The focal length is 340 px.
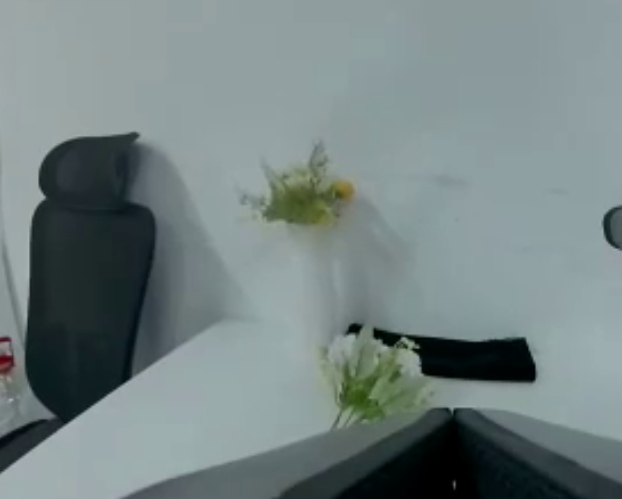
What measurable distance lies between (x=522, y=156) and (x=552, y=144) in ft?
0.189

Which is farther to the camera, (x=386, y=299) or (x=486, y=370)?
(x=386, y=299)

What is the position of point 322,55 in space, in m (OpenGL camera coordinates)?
(0.001, 0.358, -0.610)

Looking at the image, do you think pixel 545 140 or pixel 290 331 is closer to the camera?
pixel 545 140

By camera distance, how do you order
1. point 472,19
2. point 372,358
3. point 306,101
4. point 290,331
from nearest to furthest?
point 372,358
point 472,19
point 306,101
point 290,331

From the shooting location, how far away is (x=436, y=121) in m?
0.546

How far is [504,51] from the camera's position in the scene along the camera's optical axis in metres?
0.468

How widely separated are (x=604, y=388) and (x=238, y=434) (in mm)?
566

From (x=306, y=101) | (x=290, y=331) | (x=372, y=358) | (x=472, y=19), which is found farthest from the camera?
(x=290, y=331)

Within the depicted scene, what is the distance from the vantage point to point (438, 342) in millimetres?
610

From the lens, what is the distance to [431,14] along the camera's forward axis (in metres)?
0.509

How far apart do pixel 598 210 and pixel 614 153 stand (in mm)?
109

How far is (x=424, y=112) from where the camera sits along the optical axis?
1.809 ft

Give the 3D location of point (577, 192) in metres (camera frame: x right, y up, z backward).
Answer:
(0.445, 0.102, -0.460)

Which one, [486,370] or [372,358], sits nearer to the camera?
[372,358]

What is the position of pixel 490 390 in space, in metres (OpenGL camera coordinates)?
(0.268, -0.232, -0.469)

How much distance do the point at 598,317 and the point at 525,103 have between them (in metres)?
0.434

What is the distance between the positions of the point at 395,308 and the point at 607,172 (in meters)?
0.478

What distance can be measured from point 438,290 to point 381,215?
0.584ft

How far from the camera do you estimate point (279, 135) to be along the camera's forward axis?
2.231 ft

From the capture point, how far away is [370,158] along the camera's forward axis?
0.612 meters

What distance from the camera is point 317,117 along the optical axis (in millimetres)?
638

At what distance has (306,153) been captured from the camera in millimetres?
663
